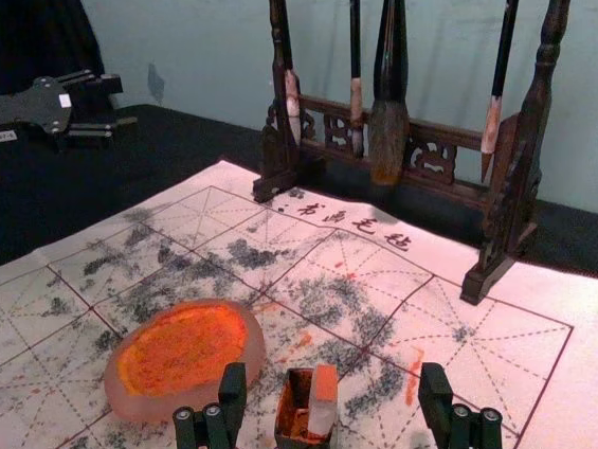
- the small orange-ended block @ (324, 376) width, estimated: 1.1 cm
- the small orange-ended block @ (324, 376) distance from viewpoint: 17.3 cm
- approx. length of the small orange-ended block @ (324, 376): 3.1 cm
